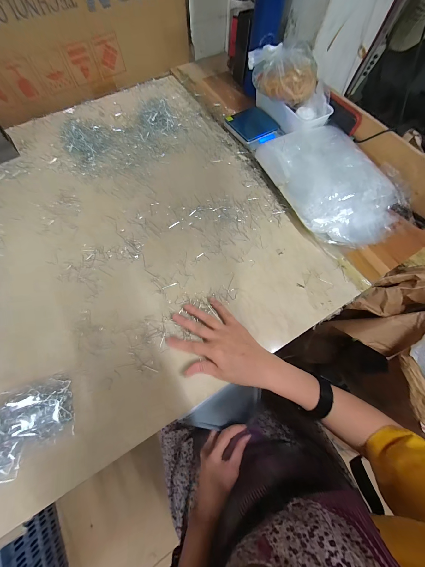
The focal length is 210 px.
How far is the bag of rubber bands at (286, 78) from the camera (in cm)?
47.0
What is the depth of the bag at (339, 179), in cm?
44.7
